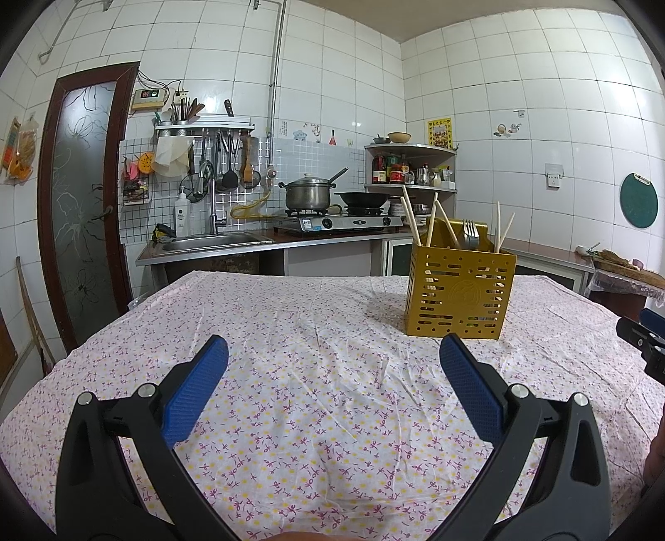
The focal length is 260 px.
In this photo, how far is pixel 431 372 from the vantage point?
264mm

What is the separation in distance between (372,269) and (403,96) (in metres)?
1.852

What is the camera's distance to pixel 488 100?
1429 mm

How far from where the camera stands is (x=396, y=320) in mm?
396

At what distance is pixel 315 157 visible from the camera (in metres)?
1.710

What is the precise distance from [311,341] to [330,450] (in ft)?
0.569

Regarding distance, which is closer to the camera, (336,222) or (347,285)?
(347,285)

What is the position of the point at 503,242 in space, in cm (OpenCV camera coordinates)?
(103.4, -14.2, 129.8)

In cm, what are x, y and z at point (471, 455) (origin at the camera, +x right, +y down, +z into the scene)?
(11.5, 15.6, 14.5)

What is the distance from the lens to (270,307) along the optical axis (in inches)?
16.81

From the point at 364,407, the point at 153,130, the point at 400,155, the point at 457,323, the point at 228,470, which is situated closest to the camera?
the point at 228,470

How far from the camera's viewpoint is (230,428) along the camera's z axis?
0.177 meters

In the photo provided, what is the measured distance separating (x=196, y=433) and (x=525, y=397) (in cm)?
23.0

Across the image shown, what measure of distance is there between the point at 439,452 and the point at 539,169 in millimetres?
1935

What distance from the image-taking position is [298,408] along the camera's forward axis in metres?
0.214

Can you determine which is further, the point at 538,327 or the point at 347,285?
the point at 347,285

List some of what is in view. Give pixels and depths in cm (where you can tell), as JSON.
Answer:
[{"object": "floral tablecloth", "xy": [316, 332], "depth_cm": 35.5}, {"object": "yellow perforated utensil holder", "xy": [459, 291], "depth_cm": 32.6}, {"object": "wok", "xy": [361, 199], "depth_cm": 153.9}, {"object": "pot", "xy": [310, 193], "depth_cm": 130.9}, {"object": "sink", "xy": [207, 241]}]

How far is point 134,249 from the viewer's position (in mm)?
1156
